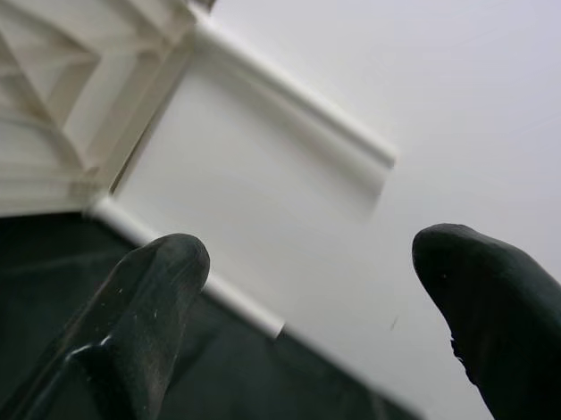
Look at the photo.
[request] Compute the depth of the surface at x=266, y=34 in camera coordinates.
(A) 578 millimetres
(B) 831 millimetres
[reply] A
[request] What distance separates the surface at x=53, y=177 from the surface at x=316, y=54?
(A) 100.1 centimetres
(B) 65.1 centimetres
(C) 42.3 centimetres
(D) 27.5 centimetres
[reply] C
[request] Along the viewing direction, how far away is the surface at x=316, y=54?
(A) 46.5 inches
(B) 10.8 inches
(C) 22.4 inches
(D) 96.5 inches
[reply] C
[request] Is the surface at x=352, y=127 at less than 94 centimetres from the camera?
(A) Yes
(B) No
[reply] A
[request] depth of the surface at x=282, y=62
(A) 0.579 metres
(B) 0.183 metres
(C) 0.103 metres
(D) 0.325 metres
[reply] A
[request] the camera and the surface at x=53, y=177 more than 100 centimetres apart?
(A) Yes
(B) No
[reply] B
